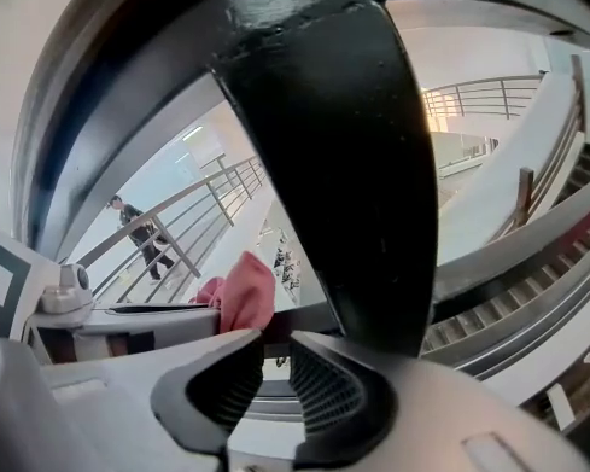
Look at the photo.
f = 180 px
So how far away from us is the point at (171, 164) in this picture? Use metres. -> roughly 3.91 metres
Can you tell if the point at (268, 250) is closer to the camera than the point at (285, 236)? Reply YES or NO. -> YES
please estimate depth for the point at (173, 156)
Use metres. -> roughly 3.82 metres
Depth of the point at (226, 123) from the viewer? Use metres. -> roughly 4.16 metres
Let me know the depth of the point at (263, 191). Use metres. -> roughly 4.40 metres
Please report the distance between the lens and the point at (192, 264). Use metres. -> roughly 1.62 metres
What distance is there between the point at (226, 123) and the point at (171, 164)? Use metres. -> roughly 1.81 metres
